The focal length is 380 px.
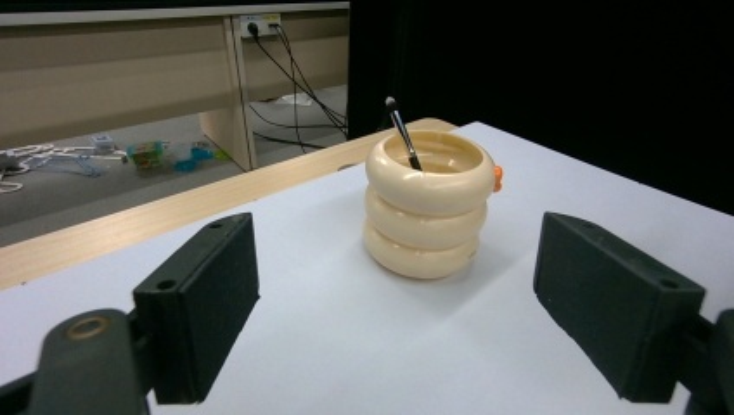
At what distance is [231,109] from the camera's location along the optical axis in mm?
1677

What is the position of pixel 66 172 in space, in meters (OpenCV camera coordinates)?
(-1.397, -0.164, 1.738)

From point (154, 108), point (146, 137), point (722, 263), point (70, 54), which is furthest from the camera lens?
point (146, 137)

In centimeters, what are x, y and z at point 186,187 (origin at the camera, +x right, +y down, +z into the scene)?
(-79.4, -8.6, 165.7)

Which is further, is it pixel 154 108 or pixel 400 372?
pixel 154 108

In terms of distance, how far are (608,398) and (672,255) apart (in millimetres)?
197

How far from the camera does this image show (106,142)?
1.958 metres

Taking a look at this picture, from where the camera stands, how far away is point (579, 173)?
1.584 ft

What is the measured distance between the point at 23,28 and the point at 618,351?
1565mm

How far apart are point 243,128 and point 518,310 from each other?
1.611 metres

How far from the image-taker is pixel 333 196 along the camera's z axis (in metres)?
0.415

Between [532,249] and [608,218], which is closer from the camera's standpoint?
[532,249]

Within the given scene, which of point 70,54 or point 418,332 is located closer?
point 418,332

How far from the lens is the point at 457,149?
1.044ft

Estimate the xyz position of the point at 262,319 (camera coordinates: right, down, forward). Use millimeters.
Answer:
(-75, 82, 272)

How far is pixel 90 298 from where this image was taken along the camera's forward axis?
0.280 m

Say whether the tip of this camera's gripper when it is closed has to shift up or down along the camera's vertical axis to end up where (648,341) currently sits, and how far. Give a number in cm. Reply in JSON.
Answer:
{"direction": "down", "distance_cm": 1.7}

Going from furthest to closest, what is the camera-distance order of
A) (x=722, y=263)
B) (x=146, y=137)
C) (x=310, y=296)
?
(x=146, y=137)
(x=722, y=263)
(x=310, y=296)

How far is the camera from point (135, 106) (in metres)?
1.384

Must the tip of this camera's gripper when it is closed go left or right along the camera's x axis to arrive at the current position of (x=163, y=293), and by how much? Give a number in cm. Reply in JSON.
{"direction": "left", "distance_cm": 4.5}

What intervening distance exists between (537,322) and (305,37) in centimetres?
164.8

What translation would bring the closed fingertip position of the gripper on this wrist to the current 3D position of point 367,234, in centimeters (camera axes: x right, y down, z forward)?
(-0.8, 1.6, 20.5)

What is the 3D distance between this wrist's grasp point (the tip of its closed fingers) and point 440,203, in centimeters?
15.5

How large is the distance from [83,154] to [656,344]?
7.708 ft

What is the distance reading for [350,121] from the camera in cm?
159.7

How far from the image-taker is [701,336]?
0.064 m

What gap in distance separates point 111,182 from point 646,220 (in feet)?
6.352
